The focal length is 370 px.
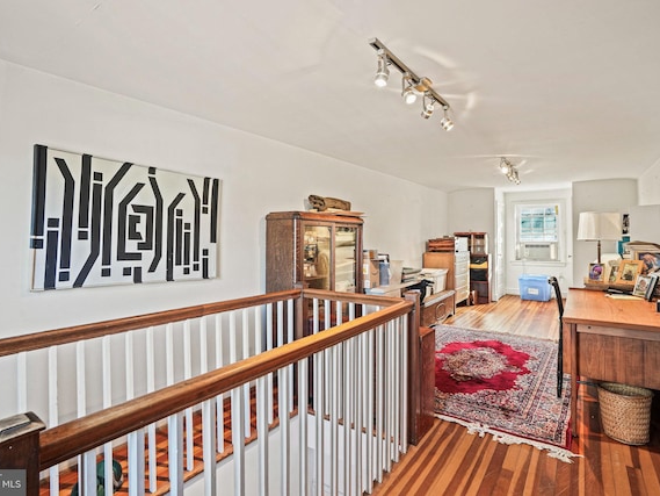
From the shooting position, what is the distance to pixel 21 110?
2.03m

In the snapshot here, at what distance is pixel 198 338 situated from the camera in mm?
2915

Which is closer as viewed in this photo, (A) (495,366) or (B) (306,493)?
(B) (306,493)

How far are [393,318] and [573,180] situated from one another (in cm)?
571

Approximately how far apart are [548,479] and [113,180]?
3146 mm

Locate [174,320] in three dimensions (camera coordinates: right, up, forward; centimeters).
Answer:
(-88, -41, 210)

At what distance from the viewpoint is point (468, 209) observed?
783 cm

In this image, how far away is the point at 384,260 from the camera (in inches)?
196

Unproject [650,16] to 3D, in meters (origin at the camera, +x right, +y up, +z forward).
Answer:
(1.38, 1.00, 1.67)

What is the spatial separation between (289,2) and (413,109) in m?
1.53

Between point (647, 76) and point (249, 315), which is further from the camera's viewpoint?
point (249, 315)

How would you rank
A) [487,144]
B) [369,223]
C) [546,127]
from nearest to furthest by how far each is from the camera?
[546,127]
[487,144]
[369,223]

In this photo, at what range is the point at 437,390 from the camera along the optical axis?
3.27 m

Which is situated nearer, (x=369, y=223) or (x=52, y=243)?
(x=52, y=243)

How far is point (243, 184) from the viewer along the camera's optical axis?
3290 millimetres

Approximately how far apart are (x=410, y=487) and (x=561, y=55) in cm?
241

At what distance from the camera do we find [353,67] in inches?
83.3

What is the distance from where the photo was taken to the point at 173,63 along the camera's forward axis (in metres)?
2.02

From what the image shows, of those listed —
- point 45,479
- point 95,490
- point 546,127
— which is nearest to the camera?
point 95,490

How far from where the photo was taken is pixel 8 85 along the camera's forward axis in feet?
6.52

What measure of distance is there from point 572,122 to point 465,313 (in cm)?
411

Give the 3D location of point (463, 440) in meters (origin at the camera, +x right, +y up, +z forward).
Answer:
(0.88, -1.27, 2.50)

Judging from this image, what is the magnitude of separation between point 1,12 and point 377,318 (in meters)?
2.16
